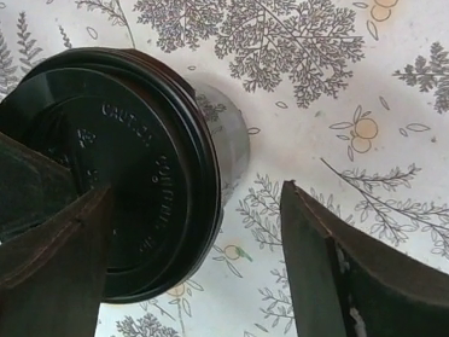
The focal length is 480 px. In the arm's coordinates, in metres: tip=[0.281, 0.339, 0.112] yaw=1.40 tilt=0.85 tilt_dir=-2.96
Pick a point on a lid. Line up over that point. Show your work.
Lid: pixel (110, 112)
Going straight down, the gripper lands at: (196, 196)
Gap right in the image ≈ -0.025 m
Gap up in the image ≈ 0.026 m
Image right, in the arm's axes = (cos(yaw), sin(yaw)) = (cos(1.40), sin(1.40)) = (0.170, 0.985)
Image up, in the arm's axes = (-sin(yaw), cos(yaw)) = (-0.985, 0.170)
Move = gap right × image right + gap up × image up = -0.025 × (0.170, 0.985) + 0.026 × (-0.985, 0.170) = (-0.030, -0.020) m
Goal = tip + move = (0.281, 0.339) + (-0.030, -0.020) = (0.251, 0.319) m
Distance to move = √((-0.030)² + (-0.020)²) = 0.036 m
Already lined up (within 0.02 m)? 0.036 ≥ 0.02, so no
